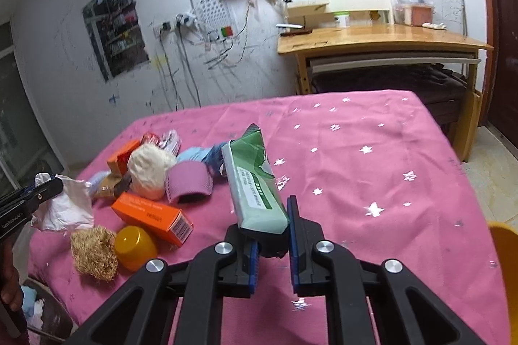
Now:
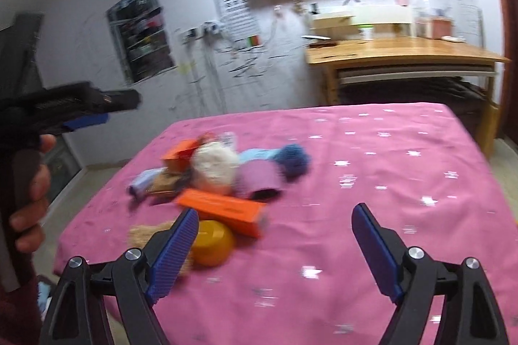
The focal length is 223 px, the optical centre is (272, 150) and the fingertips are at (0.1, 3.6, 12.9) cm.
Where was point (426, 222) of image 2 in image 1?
[366, 237]
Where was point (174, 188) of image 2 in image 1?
[115, 192]
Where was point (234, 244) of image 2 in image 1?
[156, 250]
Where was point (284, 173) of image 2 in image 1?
[211, 175]
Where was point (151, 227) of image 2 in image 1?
[83, 233]
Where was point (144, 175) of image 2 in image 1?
[95, 177]
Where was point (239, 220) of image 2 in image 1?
[156, 228]
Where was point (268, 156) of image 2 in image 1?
[204, 156]
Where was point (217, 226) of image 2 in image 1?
[140, 232]
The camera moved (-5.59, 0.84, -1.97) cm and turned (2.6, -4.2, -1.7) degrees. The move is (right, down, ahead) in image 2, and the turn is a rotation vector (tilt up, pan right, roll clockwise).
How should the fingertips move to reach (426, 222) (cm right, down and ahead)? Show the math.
Match in image 1: (366, 237)
Lens distortion: too large to triangulate
Depth ≈ 15.0 cm
Right of the camera ≈ 13.1 cm
Down from the camera ≈ 6.1 cm
Offset = (right, down, depth) − fingertips = (13.1, 6.1, 15.0) − (0.1, 3.6, 12.9) = (13.0, 2.5, 2.1) cm
Between the fingers? no
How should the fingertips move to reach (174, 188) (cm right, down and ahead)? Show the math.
Match in image 1: (115, 192)
Lens distortion: too large to triangulate
Depth ≈ 24.6 cm
Right of the camera ≈ -11.8 cm
Down from the camera ≈ 4.6 cm
Offset = (right, down, depth) − fingertips = (-11.8, 4.6, 24.6) − (0.1, 3.6, 12.9) = (-11.9, 1.0, 11.7) cm
Between the fingers? no
